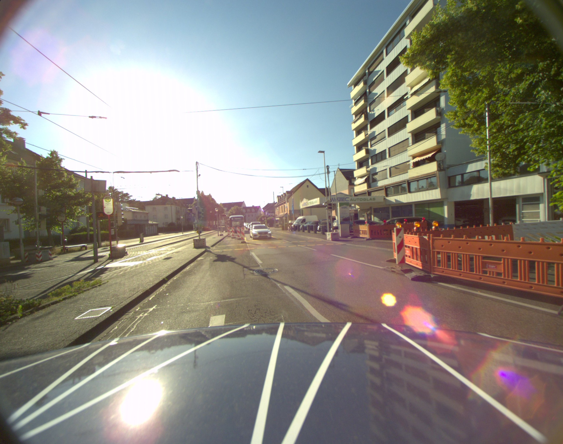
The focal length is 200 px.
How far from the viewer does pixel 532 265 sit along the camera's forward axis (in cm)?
345

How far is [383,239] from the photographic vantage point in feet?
48.2

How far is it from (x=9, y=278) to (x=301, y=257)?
41.2 ft

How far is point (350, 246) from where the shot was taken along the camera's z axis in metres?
12.9

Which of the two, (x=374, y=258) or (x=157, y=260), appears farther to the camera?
(x=157, y=260)

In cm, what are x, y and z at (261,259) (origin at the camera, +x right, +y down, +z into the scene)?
(-97, 161, 912)

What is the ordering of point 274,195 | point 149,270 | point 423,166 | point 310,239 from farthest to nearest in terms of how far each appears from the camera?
point 274,195
point 423,166
point 310,239
point 149,270

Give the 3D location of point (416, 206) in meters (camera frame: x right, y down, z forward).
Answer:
(15.46, -2.08, 22.86)

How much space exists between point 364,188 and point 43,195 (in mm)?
33329

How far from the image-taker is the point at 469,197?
17.4 meters

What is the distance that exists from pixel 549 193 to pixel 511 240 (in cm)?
1134

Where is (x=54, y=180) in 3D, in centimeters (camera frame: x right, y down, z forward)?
(-1670, -318, 1449)

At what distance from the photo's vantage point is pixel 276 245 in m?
14.3

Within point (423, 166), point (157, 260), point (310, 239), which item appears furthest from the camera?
point (423, 166)

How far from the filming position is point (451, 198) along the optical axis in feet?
61.8

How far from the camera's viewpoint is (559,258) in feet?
10.5

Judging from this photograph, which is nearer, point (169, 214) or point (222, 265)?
point (222, 265)

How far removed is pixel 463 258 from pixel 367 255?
514cm

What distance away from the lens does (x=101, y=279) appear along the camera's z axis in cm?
723

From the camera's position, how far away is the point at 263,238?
2100 centimetres

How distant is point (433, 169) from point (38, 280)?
28.2 metres

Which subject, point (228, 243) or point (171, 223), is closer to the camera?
point (228, 243)

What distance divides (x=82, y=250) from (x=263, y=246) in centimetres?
1559
